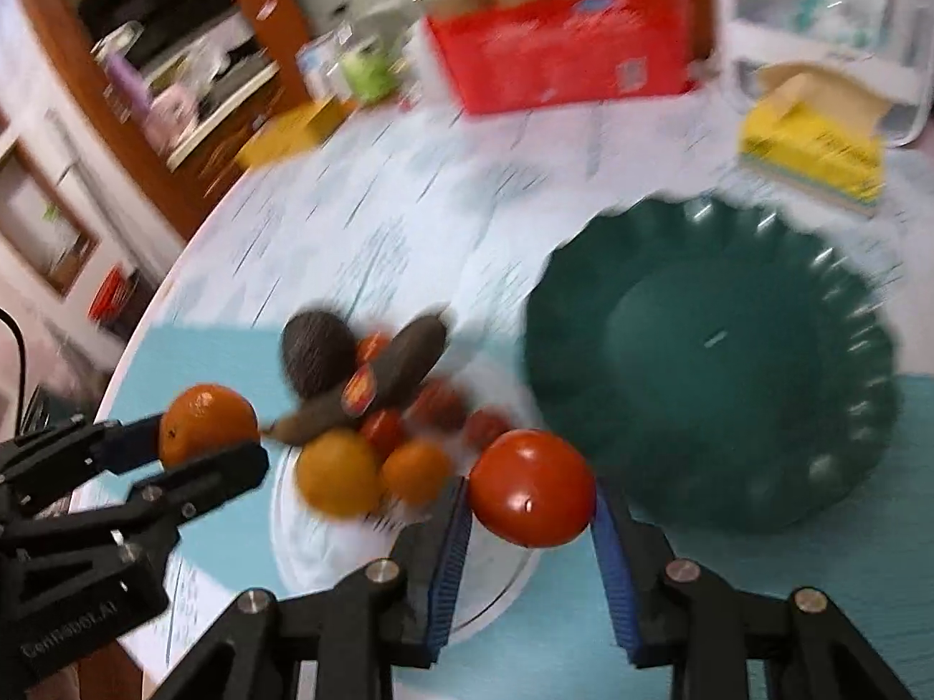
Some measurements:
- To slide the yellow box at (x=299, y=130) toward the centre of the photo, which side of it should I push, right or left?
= left
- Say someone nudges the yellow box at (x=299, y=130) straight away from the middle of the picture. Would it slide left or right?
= left
